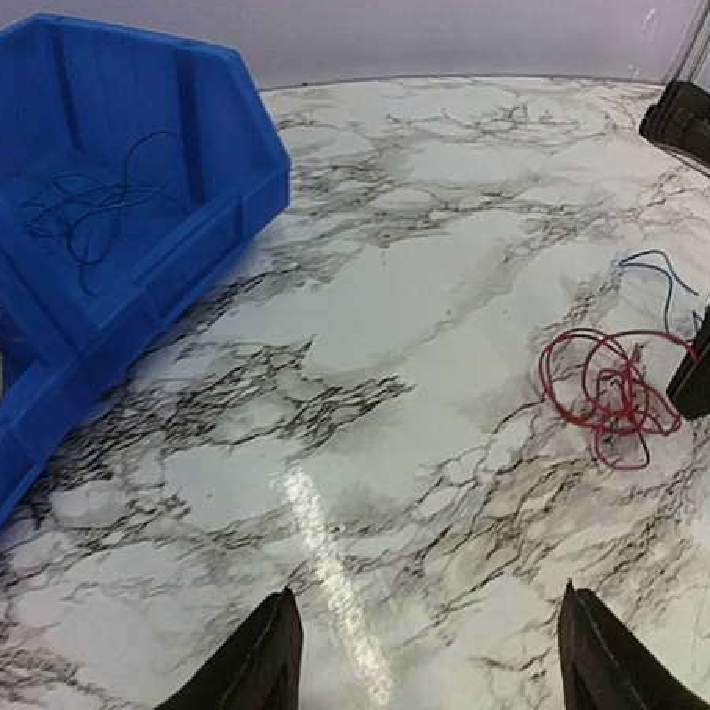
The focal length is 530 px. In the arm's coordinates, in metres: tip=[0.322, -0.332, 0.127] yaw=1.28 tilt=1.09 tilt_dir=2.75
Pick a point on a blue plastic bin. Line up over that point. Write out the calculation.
Blue plastic bin: pixel (104, 165)
Where the gripper would land: (376, 654)
Gap right in the image ≈ -0.216 m
Gap up in the image ≈ 0.286 m
Image right, in the arm's axes = (cos(yaw), sin(yaw)) = (cos(1.28), sin(1.28)) = (0.287, 0.958)
Image up, in the arm's axes = (-sin(yaw), cos(yaw)) = (-0.958, 0.287)
Move = gap right * image right + gap up * image up = -0.216 * (0.287, 0.958) + 0.286 * (-0.958, 0.287) = (-0.336, -0.125) m
Target = tip + move = (0.322, -0.332) + (-0.336, -0.125) = (-0.014, -0.457) m
Length of the move = sqrt((-0.336)^2 + (-0.125)^2) = 0.358 m
Lined up before moving (within 0.02 m)? 0.358 >= 0.02, so no
